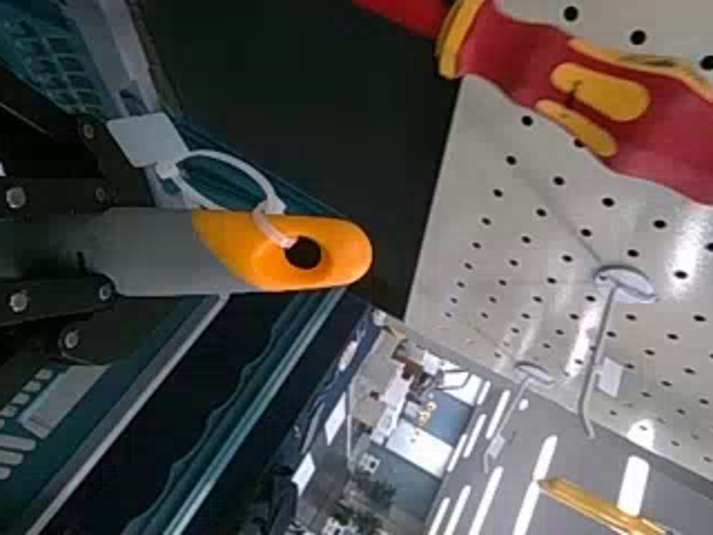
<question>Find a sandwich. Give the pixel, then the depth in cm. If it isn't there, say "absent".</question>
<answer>absent</answer>
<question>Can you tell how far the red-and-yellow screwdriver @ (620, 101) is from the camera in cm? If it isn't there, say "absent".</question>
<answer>12.6</answer>
